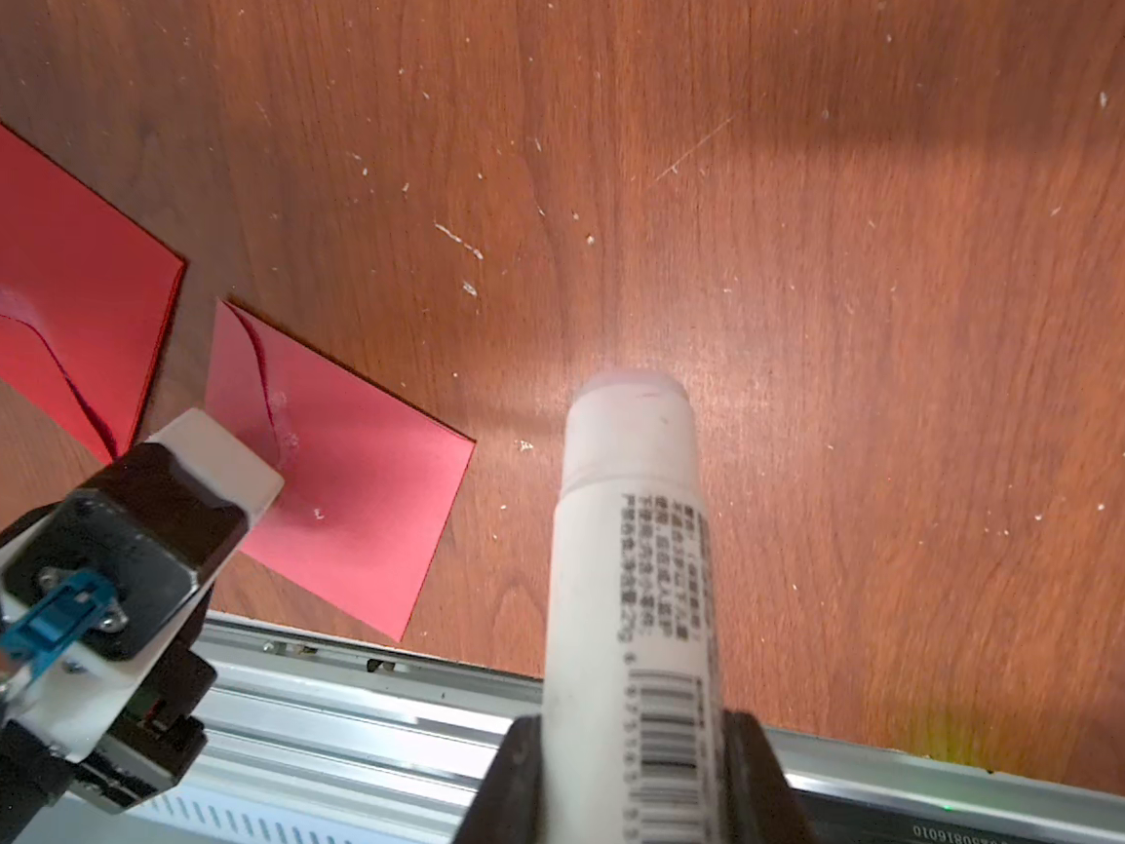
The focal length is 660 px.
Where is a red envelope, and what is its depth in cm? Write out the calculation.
Location: (371, 464)
Opposite edges: (207, 412), (437, 542)
Span in pixels = sqrt((437 - 207)**2 + (542 - 412)**2) = 264 px
Physical span ~ 10.2 cm
Depth = focal length * physical span / span in pixels = 660 * 10.2 / 264 = 25.5 cm
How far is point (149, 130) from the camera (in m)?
0.221
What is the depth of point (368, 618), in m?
0.283
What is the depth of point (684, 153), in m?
0.184
